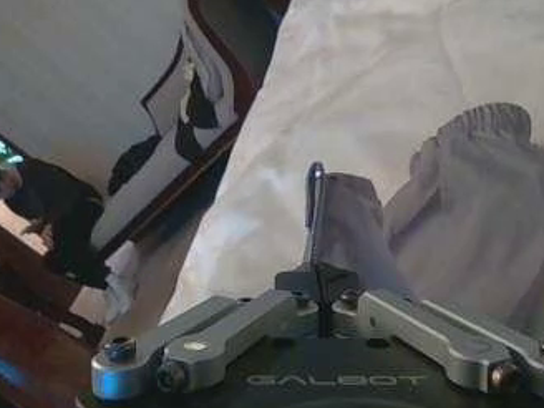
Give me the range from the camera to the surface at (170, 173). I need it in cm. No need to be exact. 343 centimeters
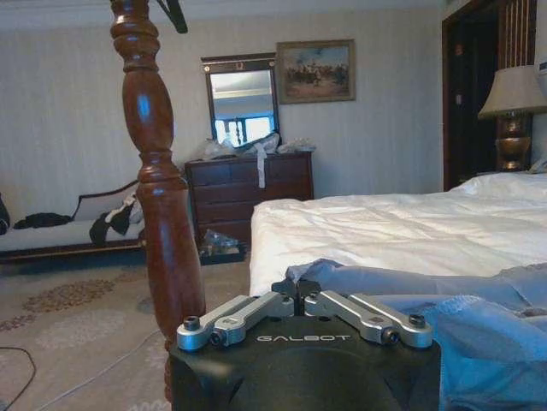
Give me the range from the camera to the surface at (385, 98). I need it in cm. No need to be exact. 362 centimeters
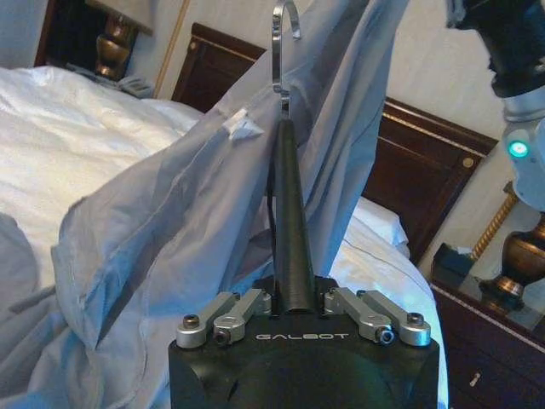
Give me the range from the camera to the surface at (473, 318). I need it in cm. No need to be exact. 119 centimeters
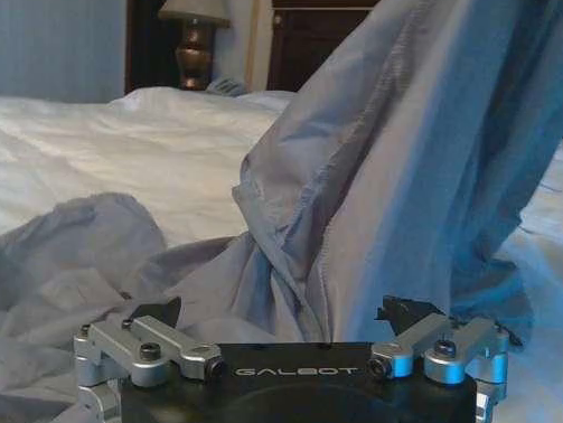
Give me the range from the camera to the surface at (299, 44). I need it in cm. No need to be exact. 234 centimeters
